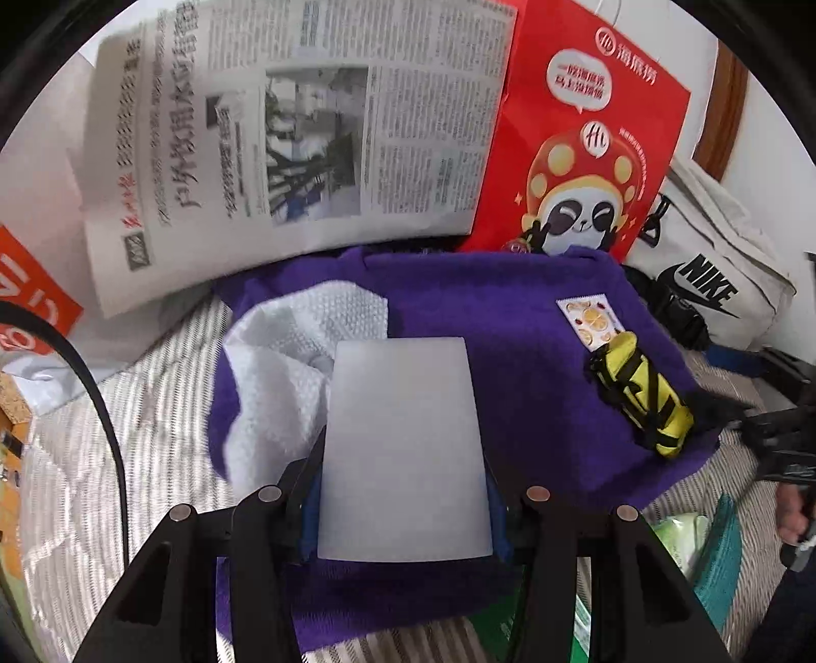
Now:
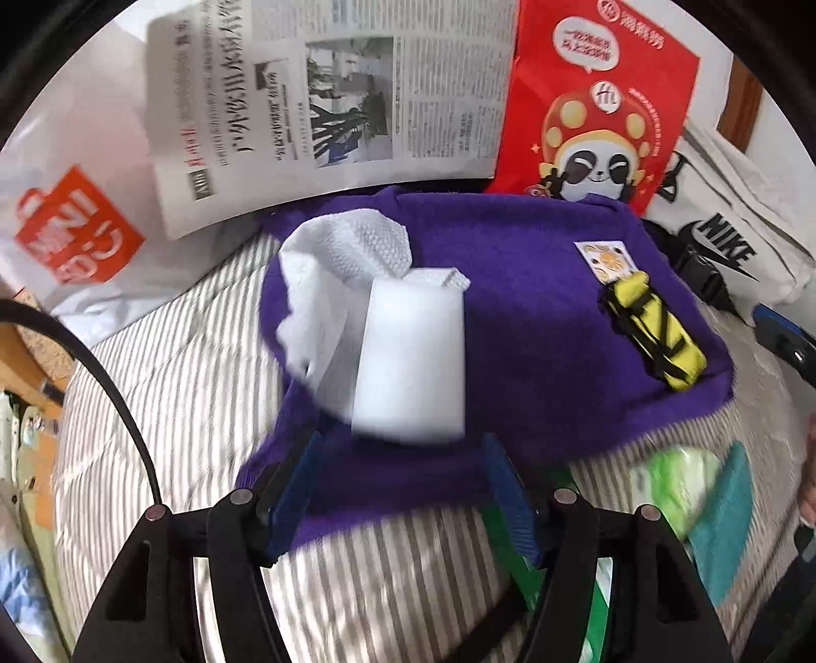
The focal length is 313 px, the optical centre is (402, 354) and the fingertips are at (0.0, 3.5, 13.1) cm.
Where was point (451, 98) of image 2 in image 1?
[429, 142]
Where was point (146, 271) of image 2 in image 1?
[87, 344]
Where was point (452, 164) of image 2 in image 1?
[426, 219]
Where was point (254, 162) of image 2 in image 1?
[201, 220]
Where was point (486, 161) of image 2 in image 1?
[464, 214]
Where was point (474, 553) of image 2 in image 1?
[464, 652]
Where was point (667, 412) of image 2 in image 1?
[658, 483]
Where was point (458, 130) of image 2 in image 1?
[435, 179]
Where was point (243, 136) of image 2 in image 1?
[188, 188]
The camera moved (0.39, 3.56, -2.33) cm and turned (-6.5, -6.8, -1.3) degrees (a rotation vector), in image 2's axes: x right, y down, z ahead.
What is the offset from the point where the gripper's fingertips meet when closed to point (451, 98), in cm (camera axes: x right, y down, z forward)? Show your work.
In image 1: (429, 142)
Lens distortion: too large to triangulate
Depth by eye ≈ 17.7 cm
Right of the camera ≈ 3.7 cm
Down from the camera ≈ -19.5 cm
From the fingertips = (right, down, depth) - fingertips = (3.7, -19.5, 17.7) - (0.0, 3.5, 13.1) = (3.7, -23.0, 4.6) cm
Between the fingers? no
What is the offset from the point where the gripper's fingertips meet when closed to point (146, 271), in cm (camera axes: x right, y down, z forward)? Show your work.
In image 1: (87, 344)
Lens distortion: too large to triangulate
Depth by eye ≈ 17.3 cm
Right of the camera ≈ -19.6 cm
Down from the camera ≈ -6.4 cm
From the fingertips = (right, down, depth) - fingertips = (-19.6, -6.4, 17.3) - (0.0, 3.5, 13.1) = (-19.6, -9.9, 4.2) cm
Between the fingers? no
